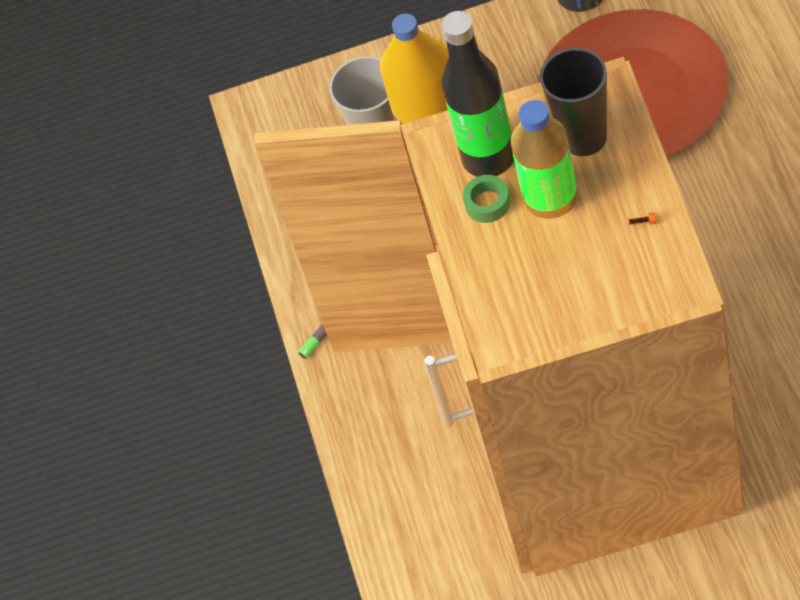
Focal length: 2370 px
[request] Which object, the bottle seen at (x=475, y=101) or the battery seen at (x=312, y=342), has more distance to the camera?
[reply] the battery
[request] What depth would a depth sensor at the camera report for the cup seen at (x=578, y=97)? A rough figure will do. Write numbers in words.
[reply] two hundred fifty-four centimetres
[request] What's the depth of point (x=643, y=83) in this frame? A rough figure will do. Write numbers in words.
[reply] three hundred sixteen centimetres
